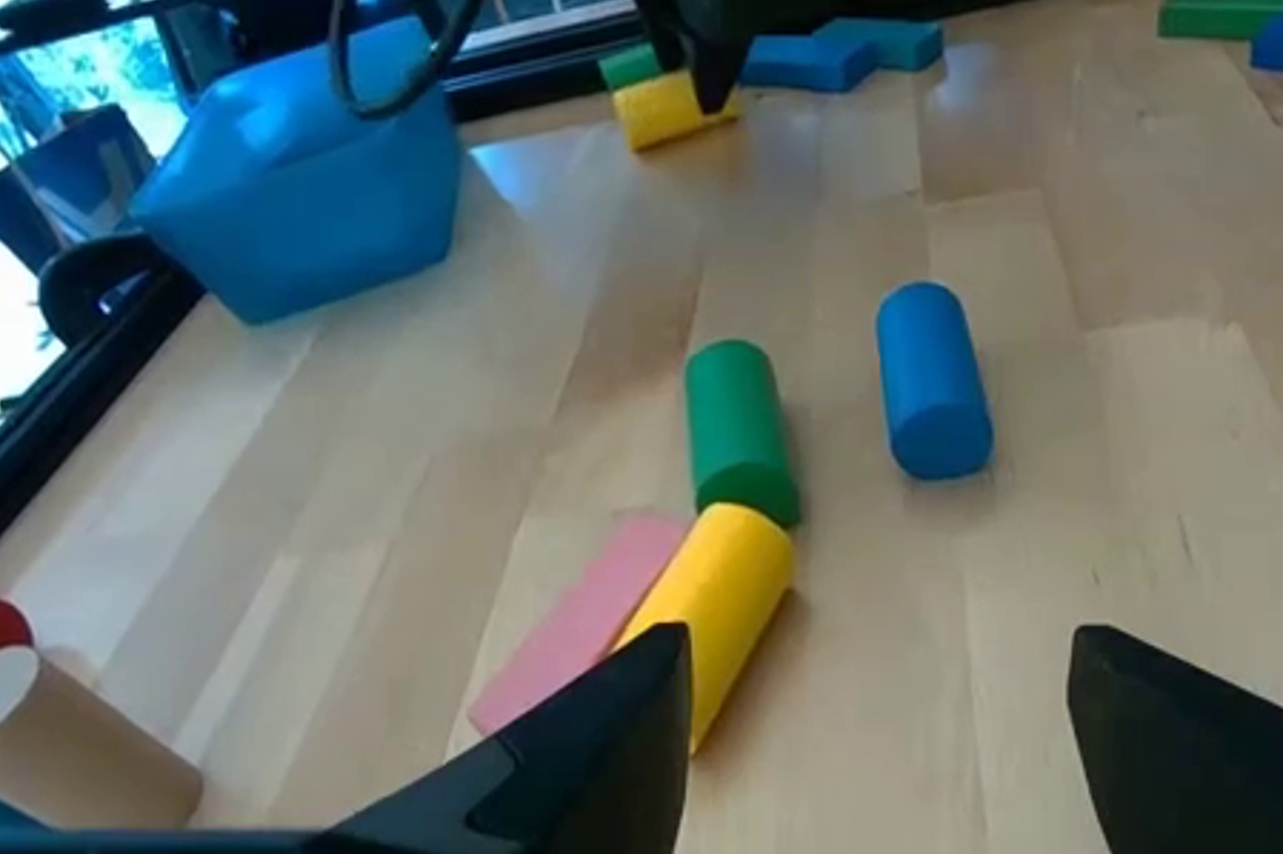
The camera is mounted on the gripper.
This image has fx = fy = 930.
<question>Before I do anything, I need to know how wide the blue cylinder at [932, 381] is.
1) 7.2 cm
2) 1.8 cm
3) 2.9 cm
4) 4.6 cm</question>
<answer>3</answer>
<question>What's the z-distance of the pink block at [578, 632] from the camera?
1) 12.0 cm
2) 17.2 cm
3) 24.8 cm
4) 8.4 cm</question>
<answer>3</answer>
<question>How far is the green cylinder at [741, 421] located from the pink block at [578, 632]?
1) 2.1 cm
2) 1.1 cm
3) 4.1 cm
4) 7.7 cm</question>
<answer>4</answer>
